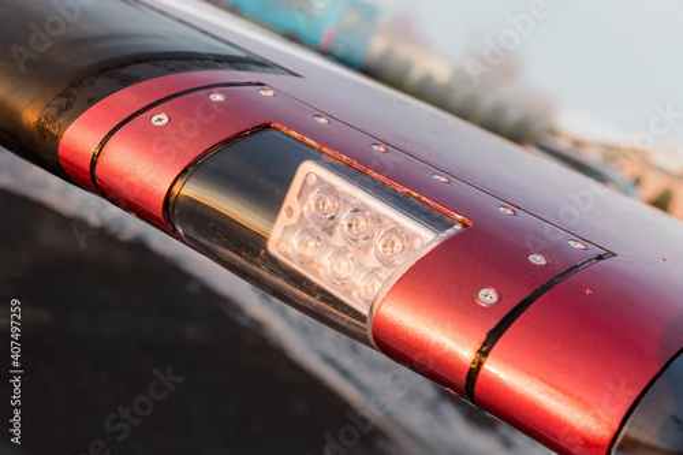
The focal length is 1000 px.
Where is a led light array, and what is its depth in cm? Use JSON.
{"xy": [343, 235], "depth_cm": 47.9}
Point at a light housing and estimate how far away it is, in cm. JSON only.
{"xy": [305, 224], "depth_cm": 49.1}
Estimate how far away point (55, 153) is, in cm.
54.8
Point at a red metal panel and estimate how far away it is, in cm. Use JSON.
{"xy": [451, 293], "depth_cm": 45.1}
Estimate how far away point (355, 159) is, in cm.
51.6
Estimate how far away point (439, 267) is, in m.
0.459
